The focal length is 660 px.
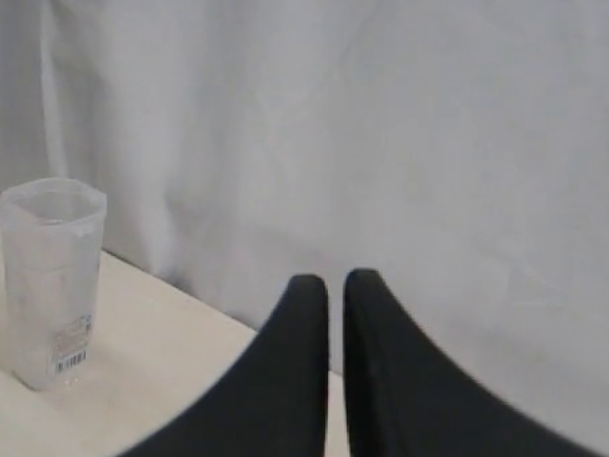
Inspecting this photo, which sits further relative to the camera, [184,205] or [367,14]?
[184,205]

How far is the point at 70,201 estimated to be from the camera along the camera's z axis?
1.925 feet

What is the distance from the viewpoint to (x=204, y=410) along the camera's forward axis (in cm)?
7.5

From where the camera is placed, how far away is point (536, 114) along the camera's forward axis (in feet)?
1.766

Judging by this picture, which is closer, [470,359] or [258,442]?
[258,442]

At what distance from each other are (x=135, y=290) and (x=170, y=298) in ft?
0.133

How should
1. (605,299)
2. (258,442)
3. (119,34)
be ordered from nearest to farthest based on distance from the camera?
(258,442) → (605,299) → (119,34)

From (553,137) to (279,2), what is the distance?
10.76 inches

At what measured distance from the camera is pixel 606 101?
511mm

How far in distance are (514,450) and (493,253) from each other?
551 mm

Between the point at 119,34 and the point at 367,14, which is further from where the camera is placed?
the point at 119,34

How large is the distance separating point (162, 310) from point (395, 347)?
0.670 m

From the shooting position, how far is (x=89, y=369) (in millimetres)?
643

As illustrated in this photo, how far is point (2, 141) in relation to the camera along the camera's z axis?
842 mm

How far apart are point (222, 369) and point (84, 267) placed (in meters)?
0.184

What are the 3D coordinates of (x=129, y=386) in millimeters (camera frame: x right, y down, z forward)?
(-163, 145, 633)

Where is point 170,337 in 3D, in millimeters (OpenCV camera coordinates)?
(-139, 111, 701)

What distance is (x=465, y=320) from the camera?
623 millimetres

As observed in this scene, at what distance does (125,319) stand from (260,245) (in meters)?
0.162

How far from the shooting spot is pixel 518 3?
0.514 metres

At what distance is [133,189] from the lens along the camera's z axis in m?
0.749

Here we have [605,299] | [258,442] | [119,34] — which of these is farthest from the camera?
[119,34]

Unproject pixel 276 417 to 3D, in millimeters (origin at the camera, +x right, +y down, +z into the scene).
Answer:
(-3, 20, 74)
